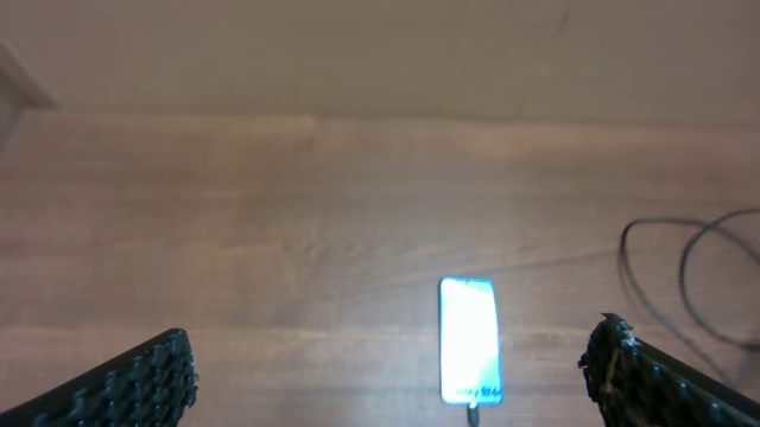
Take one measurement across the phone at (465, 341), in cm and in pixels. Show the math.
Physical size ≈ 7.5 cm
Edge pixels: (441, 342), (498, 341)
Apparent size = √((498 − 441)² + (342 − 341)²) = 57 px
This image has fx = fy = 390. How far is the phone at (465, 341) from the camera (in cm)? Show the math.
Distance = focal length × physical size / apparent size = 390 × 7.5 / 57 = 51.3 cm
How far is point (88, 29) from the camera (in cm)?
53.0
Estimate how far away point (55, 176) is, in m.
0.593
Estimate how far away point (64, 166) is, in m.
0.602
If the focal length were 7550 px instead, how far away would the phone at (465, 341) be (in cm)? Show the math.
Distance = focal length × physical size / apparent size = 7550 × 7.5 / 57 = 993.4 cm
